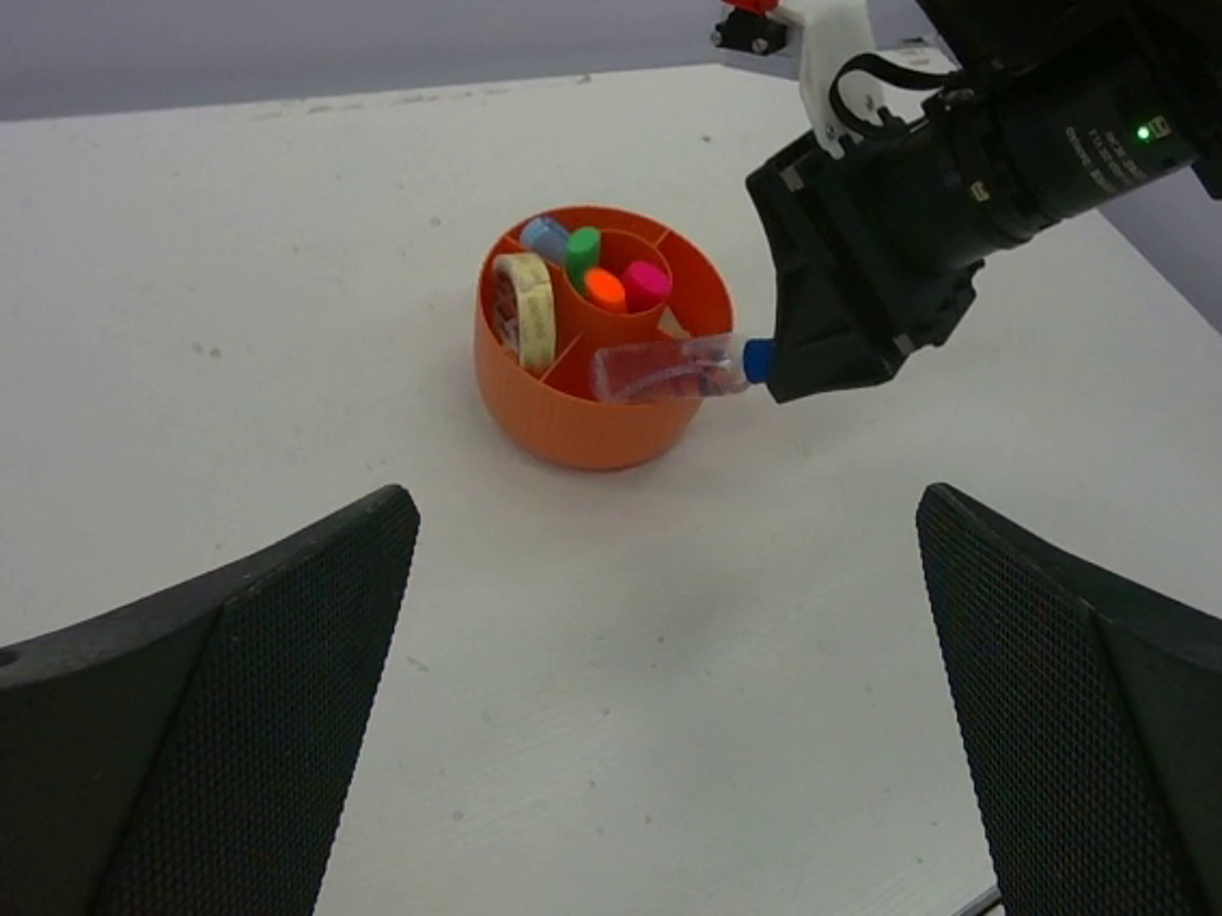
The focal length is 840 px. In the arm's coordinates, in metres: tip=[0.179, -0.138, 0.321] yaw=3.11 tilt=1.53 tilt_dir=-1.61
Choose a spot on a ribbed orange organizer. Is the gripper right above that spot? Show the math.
Ribbed orange organizer: at (552, 419)
Where the gripper would land: (533, 879)
Error right in the picture ≈ -0.021 m, after correcting for the viewing angle (in raw pixels, the point is right of the landing spot)
Error up in the picture ≈ 0.213 m
Picture right, in the arm's axes = (cos(yaw), sin(yaw)) = (cos(3.11), sin(3.11)) = (-1.000, 0.032)
Picture up, in the arm's axes = (-sin(yaw), cos(yaw)) = (-0.032, -1.000)
Move = error right × picture right + error up × picture up = -0.021 × (-1.000, 0.032) + 0.213 × (-0.032, -1.000) = (0.014, -0.214) m
Target = tip + move = (0.179, -0.138) + (0.014, -0.214) = (0.193, -0.352) m
Length of the move = √(0.014² + (-0.214)²) = 0.214 m
Lined up (within 0.02 m)? 0.214 ≥ 0.02, so no
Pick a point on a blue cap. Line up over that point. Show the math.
Blue cap: at (759, 350)
Where the gripper would land: (533, 879)
Error right in the picture ≈ 0.074 m
Error up in the picture ≈ 0.206 m
Picture right, in the arm's axes = (cos(yaw), sin(yaw)) = (cos(3.11), sin(3.11)) = (-1.000, 0.032)
Picture up, in the arm's axes = (-sin(yaw), cos(yaw)) = (-0.032, -1.000)
Move = error right × picture right + error up × picture up = 0.074 × (-1.000, 0.032) + 0.206 × (-0.032, -1.000) = (-0.081, -0.204) m
Target = tip + move = (0.179, -0.138) + (-0.081, -0.204) = (0.098, -0.342) m
Length of the move = √((-0.081)² + (-0.204)²) = 0.219 m
Lined up already (within 0.02 m)? 0.219 ≥ 0.02, so no
